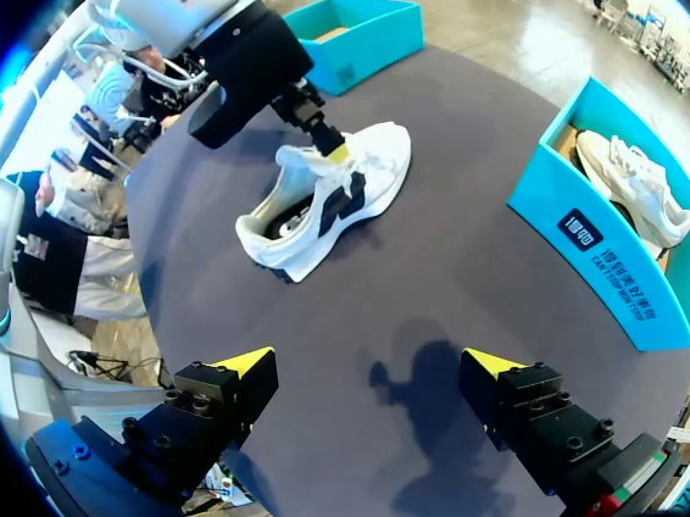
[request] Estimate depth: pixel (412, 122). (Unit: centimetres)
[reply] 40.9 centimetres
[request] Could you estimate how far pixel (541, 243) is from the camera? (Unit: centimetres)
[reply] 29.2 centimetres
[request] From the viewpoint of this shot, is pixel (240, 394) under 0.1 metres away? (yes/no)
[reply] yes
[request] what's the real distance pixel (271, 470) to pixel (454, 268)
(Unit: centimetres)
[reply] 42.2 centimetres
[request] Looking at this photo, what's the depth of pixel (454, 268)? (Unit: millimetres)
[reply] 319 millimetres
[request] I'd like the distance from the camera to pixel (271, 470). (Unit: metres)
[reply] 0.293 metres
